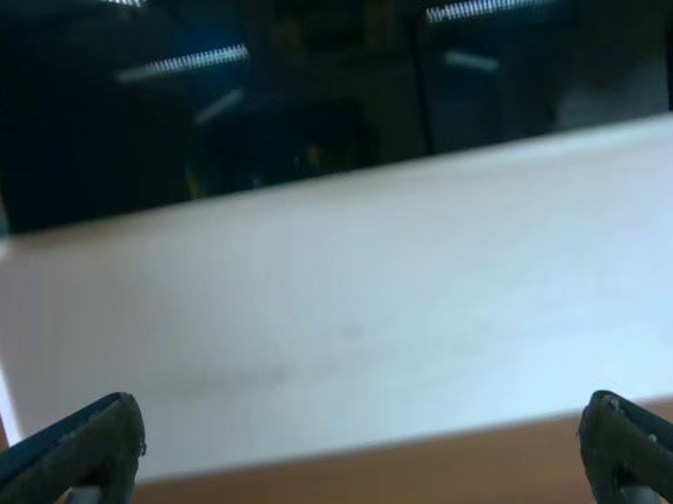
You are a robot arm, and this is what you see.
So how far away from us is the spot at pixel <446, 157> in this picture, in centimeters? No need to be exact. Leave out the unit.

60

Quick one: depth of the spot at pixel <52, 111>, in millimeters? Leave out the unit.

641

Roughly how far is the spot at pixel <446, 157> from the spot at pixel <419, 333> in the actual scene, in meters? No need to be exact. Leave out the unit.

0.24

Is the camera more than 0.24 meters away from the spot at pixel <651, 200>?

Yes

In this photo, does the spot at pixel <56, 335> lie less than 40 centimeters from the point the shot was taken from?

No

